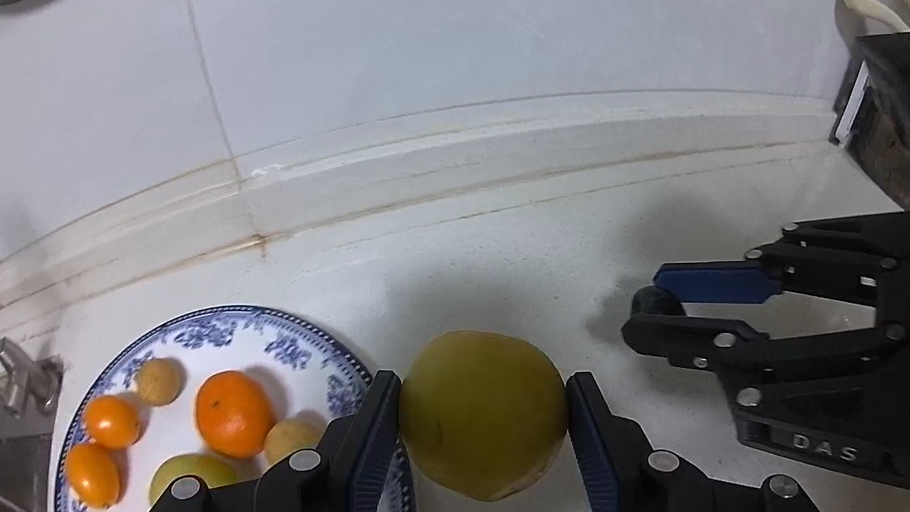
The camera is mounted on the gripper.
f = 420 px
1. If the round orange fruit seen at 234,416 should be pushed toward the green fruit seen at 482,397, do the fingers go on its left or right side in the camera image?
left
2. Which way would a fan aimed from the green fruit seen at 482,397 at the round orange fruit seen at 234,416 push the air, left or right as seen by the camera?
left
